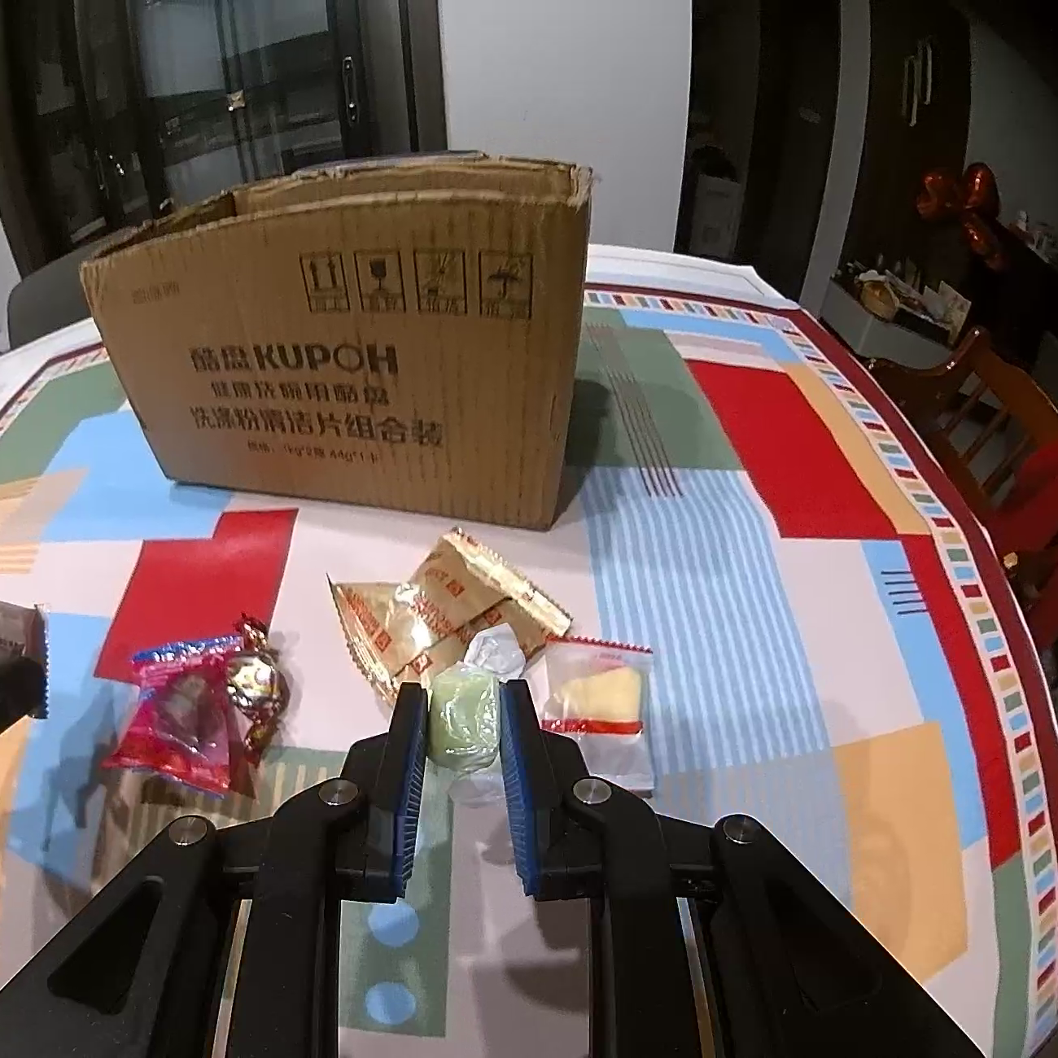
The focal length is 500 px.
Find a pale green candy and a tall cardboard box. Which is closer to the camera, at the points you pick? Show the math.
Pale green candy: at (461, 721), depth ≈ 11.4 cm
Tall cardboard box: at (352, 332), depth ≈ 16.9 cm
Depths: 11.4 < 16.9
Answer: pale green candy
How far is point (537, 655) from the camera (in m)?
0.20
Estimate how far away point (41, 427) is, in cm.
36.4
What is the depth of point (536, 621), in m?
0.20
